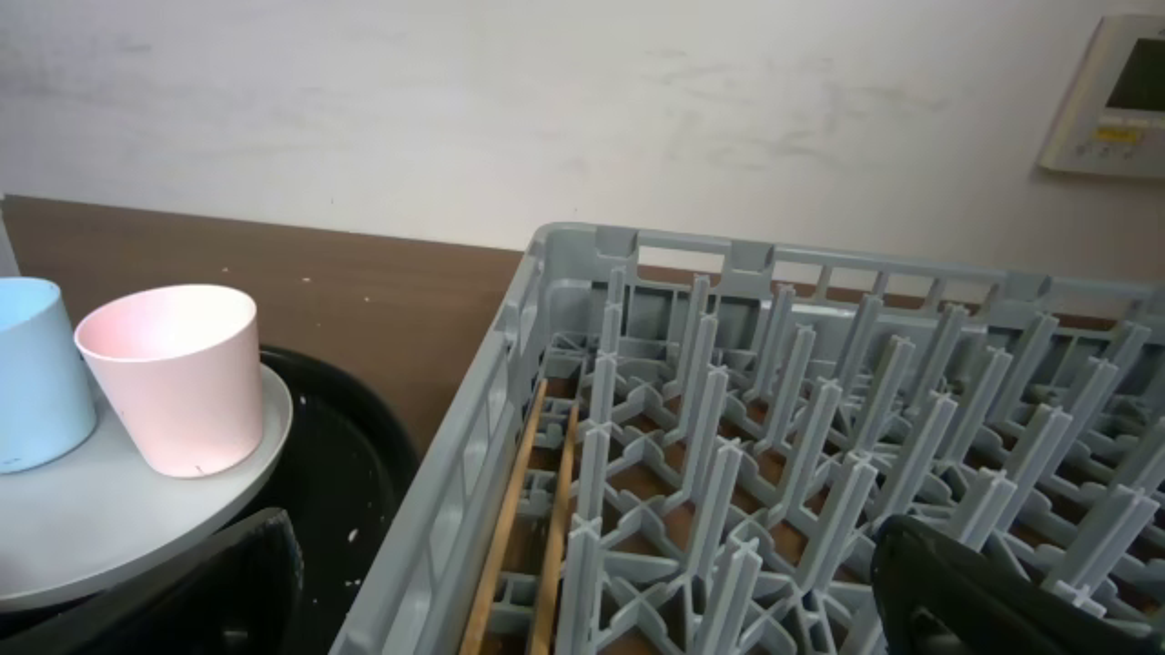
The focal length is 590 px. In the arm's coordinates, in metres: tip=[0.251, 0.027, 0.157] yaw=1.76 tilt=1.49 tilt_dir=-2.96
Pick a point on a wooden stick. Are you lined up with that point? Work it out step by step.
Wooden stick: pixel (483, 599)
Spot straight below the gripper: below the image
Gap right in the image ~ -0.031 m
Gap up in the image ~ 0.094 m
Image right, in the arm's axes = (cos(yaw), sin(yaw)) = (cos(1.76), sin(1.76)) = (-0.188, 0.982)
Image up, in the arm's axes = (-sin(yaw), cos(yaw)) = (-0.982, -0.188)
Move = gap right * image right + gap up * image up = -0.031 * (-0.188, 0.982) + 0.094 * (-0.982, -0.188) = (-0.086, -0.048) m
Goal = tip + move = (0.251, 0.027) + (-0.086, -0.048) = (0.165, -0.021) m
Length of the move = sqrt((-0.086)**2 + (-0.048)**2) = 0.098 m
Lined up (within 0.02 m)? 0.098 >= 0.02, so no
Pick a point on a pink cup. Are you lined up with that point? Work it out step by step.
Pink cup: pixel (195, 410)
Spot straight below the gripper: below the image
Gap right in the image ~ -0.180 m
Gap up in the image ~ 0.164 m
Image right, in the arm's axes = (cos(yaw), sin(yaw)) = (cos(1.76), sin(1.76)) = (-0.188, 0.982)
Image up, in the arm's axes = (-sin(yaw), cos(yaw)) = (-0.982, -0.188)
Move = gap right * image right + gap up * image up = -0.180 * (-0.188, 0.982) + 0.164 * (-0.982, -0.188) = (-0.127, -0.208) m
Goal = tip + move = (0.251, 0.027) + (-0.127, -0.208) = (0.124, -0.181) m
Length of the move = sqrt((-0.127)**2 + (-0.208)**2) = 0.244 m
Lined up (within 0.02 m)? 0.244 >= 0.02, so no
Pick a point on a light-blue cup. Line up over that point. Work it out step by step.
Light-blue cup: pixel (46, 401)
Spot straight below the gripper: below the image
Gap right in the image ~ -0.271 m
Gap up in the image ~ 0.180 m
Image right, in the arm's axes = (cos(yaw), sin(yaw)) = (cos(1.76), sin(1.76)) = (-0.188, 0.982)
Image up, in the arm's axes = (-sin(yaw), cos(yaw)) = (-0.982, -0.188)
Move = gap right * image right + gap up * image up = -0.271 * (-0.188, 0.982) + 0.180 * (-0.982, -0.188) = (-0.126, -0.300) m
Goal = tip + move = (0.251, 0.027) + (-0.126, -0.300) = (0.125, -0.273) m
Length of the move = sqrt((-0.126)**2 + (-0.300)**2) = 0.325 m
Lined up before the move (within 0.02 m)? 0.325 >= 0.02, so no
